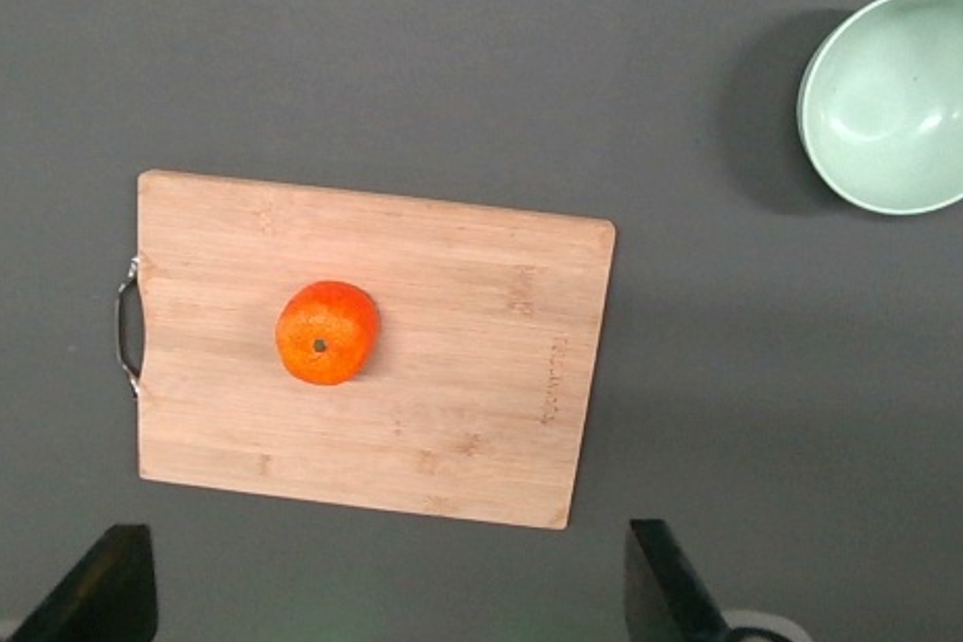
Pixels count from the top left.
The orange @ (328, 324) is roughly 6.3 cm across.
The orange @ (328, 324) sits 52.0 cm from the camera.
